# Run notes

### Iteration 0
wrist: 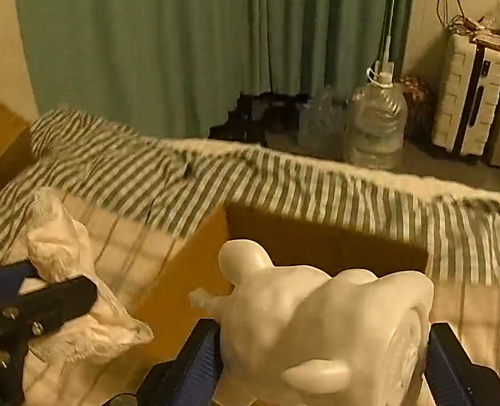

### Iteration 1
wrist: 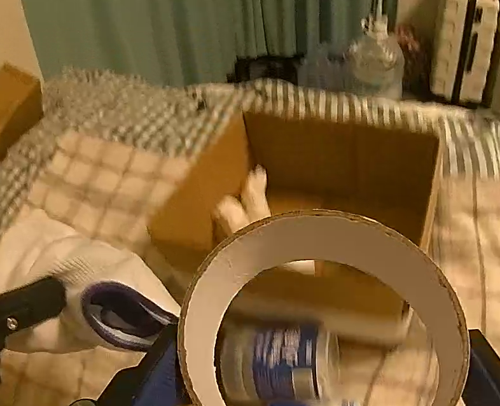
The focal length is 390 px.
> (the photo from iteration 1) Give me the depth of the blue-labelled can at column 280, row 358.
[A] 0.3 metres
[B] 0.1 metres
[A] 0.3 metres
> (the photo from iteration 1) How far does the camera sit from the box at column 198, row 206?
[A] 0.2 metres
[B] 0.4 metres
[B] 0.4 metres
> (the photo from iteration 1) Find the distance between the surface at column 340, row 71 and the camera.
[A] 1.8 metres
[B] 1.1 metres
[A] 1.8 metres
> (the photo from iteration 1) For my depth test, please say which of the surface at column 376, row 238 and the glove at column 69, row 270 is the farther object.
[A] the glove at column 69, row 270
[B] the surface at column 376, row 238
[A] the glove at column 69, row 270
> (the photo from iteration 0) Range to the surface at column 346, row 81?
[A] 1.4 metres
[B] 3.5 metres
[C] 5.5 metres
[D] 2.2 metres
[D] 2.2 metres
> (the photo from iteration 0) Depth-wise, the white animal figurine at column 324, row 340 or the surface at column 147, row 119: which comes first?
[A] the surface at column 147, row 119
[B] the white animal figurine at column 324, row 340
[B] the white animal figurine at column 324, row 340
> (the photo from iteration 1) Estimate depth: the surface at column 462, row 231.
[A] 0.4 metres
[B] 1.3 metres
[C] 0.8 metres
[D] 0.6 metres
[A] 0.4 metres
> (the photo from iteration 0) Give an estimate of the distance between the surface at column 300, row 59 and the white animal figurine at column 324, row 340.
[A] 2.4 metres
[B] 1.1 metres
[A] 2.4 metres
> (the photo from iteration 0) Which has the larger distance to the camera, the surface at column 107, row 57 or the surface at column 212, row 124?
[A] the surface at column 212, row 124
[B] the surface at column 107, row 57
[A] the surface at column 212, row 124
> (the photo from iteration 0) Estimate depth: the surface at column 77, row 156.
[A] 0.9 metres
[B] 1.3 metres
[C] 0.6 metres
[C] 0.6 metres
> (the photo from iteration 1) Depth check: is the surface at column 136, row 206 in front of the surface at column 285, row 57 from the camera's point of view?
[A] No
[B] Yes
[B] Yes
